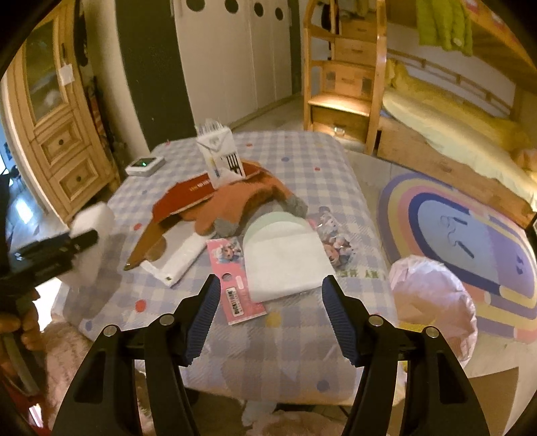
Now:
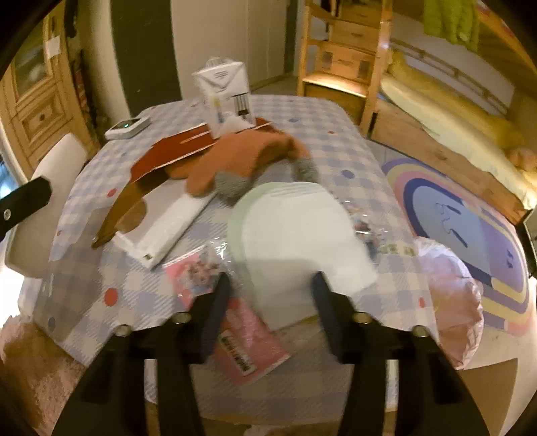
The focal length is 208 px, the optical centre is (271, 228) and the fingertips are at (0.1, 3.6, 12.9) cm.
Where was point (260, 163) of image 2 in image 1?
[249, 208]
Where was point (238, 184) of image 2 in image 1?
[231, 227]
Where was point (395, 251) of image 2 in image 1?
[355, 274]
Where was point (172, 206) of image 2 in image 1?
[185, 242]
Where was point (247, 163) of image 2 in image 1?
[237, 212]
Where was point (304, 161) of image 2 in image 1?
[289, 201]
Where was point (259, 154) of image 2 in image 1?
[246, 203]
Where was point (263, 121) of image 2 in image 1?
[254, 169]
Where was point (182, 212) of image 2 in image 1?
[192, 246]
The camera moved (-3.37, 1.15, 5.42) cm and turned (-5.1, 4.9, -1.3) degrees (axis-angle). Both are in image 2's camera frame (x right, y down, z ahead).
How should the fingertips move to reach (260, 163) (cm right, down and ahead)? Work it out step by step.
In image 1: (249, 208)
Lens distortion: small
Corrected for the turn = (249, 208) rotated by (5.1, -4.9, 1.3) degrees = (231, 188)
Disparity in x = 231 - 260 = -29 px
Pixels from centre = 231 - 271 = -40 px
Depth = (focal length × move right - pixels from centre × move ahead) / disparity = (208 × (-3.37) - (-40) × 5.42) / (-29) = (-700.96 - (-216.8)) / (-29) = -484.16 / (-29) = 16.7 cm
Right of the camera ≈ -0.9 cm
Down from the camera ≈ -5.4 cm
From the fingertips = (right, down, depth) - fingertips = (-0.9, -5.4, 16.7) - (0.1, 3.6, 12.9) = (-1.0, -9.0, 3.8) cm
Between the fingers? no
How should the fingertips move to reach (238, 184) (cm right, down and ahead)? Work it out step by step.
In image 1: (231, 227)
Lens distortion: small
Corrected for the turn = (231, 227) rotated by (5.1, -4.9, 1.3) degrees = (212, 207)
Disparity in x = 212 - 238 = -26 px
Pixels from centre = 212 - 271 = -59 px
Depth = (focal length × move right - pixels from centre × move ahead) / disparity = (208 × (-3.37) - (-59) × 5.42) / (-26) = (-700.96 - (-319.78)) / (-26) = -381.18 / (-26) = 14.7 cm
Right of the camera = (x - centre x) × depth / focal length = (238 - 271) × 14.7 / 208 = -2.3 cm
Down from the camera = (y - centre y) × depth / focal length = (184 - 228) × 14.7 / 208 = -3.1 cm
From the fingertips = (right, down, depth) - fingertips = (-2.3, -3.1, 14.7) - (0.1, 3.6, 12.9) = (-2.4, -6.7, 1.8) cm
Between the fingers? no
